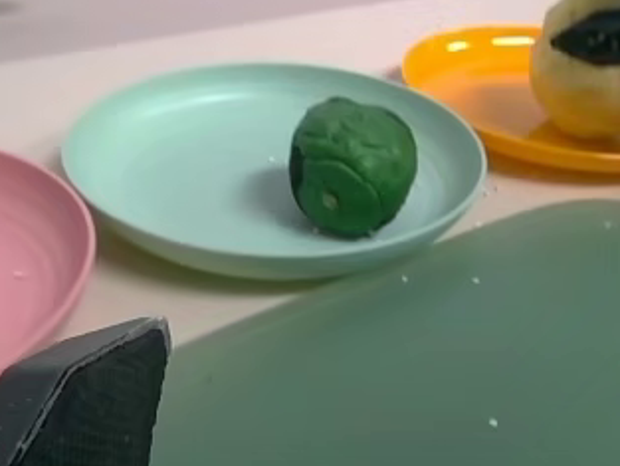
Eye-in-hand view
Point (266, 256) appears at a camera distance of 29.2 cm.
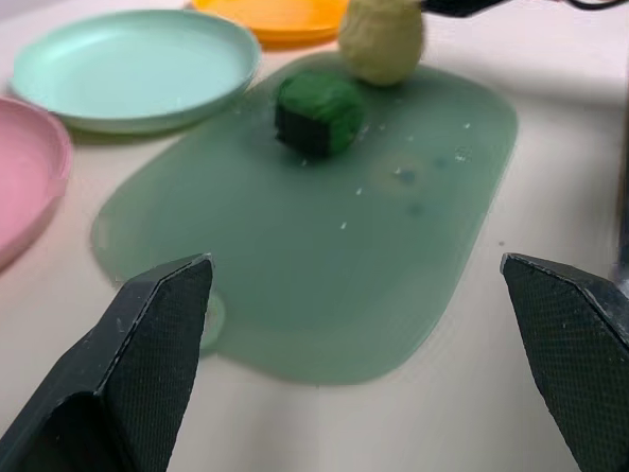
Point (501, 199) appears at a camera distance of 26.8 cm.
